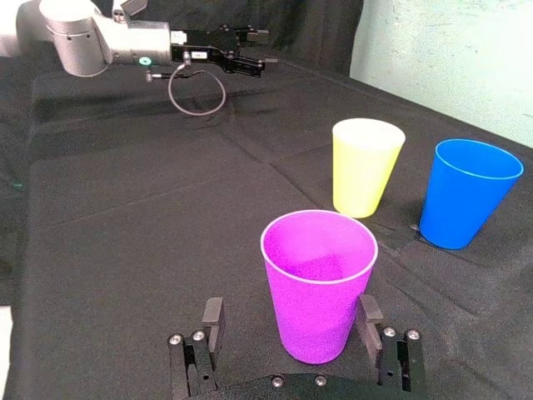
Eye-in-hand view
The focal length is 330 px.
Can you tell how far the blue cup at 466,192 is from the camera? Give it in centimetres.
25.0 cm
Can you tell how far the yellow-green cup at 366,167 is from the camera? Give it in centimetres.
28.3 cm
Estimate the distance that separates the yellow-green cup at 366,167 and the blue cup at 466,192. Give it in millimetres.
79 mm
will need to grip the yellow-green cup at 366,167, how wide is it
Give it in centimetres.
5.4 cm
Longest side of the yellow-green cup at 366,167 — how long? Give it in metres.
0.096 m
